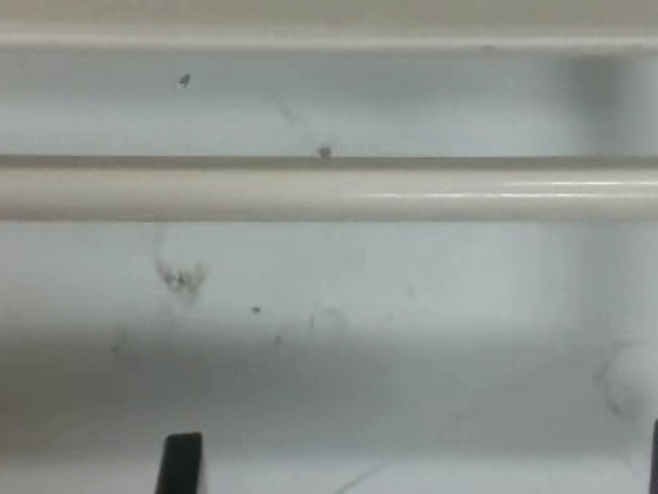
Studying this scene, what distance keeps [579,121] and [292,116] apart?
0.127 meters

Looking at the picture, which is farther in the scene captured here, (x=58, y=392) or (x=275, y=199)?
(x=58, y=392)

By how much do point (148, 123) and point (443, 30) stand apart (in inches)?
7.65

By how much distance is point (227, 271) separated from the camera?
1.329 feet

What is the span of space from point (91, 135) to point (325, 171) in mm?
171

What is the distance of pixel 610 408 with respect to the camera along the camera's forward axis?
395 millimetres

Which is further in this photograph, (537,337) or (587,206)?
(537,337)

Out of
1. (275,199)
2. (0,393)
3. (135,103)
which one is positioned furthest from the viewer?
(135,103)

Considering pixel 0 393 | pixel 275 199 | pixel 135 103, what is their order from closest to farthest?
1. pixel 275 199
2. pixel 0 393
3. pixel 135 103

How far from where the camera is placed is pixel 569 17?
283mm

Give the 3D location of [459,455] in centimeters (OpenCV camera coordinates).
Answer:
(4.9, 7.8, 38.0)

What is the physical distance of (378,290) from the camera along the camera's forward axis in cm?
40.8

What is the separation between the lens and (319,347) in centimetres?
39.4

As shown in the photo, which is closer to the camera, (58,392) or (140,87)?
(58,392)

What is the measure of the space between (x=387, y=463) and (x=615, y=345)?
4.16 inches

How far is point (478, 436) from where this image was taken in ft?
1.259

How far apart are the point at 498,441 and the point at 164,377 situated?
0.129 m

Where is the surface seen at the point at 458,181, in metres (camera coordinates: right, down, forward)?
(0.037, -0.019, 0.294)

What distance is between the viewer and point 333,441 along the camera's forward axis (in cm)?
37.7

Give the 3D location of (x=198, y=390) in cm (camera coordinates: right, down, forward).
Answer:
(-5.0, 5.5, 38.0)

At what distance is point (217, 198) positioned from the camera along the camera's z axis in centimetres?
28.7

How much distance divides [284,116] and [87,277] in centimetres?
11.4

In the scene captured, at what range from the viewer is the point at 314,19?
274 mm
